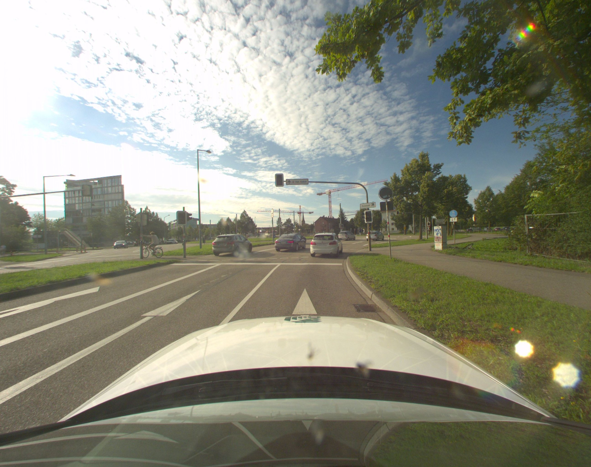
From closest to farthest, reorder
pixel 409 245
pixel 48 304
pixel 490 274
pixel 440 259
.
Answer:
pixel 48 304 < pixel 490 274 < pixel 440 259 < pixel 409 245

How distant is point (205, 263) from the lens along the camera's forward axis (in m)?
12.1

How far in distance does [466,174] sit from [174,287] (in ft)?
124

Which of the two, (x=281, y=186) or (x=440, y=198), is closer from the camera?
(x=281, y=186)

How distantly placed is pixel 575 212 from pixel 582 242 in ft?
3.68

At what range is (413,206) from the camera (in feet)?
84.8

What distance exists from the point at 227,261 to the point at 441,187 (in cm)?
2289

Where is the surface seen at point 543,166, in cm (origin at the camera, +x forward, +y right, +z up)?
(553, 609, 162)

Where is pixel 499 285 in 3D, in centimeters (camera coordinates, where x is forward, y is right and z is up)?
(507, 458, -120)

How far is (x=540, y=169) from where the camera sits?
559cm

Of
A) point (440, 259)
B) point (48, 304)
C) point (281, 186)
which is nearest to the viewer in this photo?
point (48, 304)

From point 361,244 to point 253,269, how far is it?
60.1 ft

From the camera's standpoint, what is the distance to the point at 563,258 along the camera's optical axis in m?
7.93

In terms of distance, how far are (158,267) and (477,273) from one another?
12928 millimetres

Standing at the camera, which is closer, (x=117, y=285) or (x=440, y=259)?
(x=117, y=285)

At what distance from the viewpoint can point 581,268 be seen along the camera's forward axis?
618 cm

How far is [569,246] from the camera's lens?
336 inches

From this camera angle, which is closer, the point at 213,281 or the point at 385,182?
the point at 213,281

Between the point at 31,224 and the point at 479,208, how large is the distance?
137 m

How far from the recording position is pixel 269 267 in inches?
401

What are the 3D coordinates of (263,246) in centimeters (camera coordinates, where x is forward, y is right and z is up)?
(2671, -434, -168)

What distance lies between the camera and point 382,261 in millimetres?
9788

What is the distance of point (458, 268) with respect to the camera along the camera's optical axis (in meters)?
7.51
